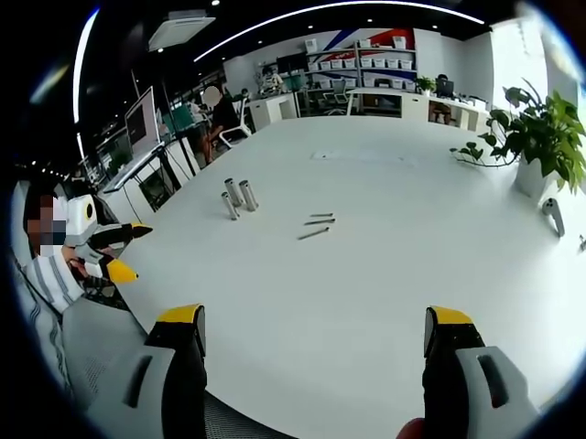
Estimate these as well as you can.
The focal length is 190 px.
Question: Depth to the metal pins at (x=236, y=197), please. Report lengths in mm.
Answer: About 407 millimeters

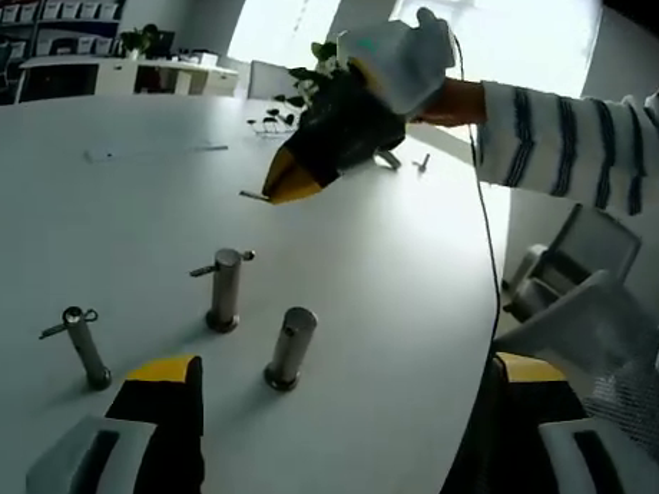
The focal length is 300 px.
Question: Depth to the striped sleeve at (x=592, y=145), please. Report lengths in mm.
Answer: About 192 millimeters

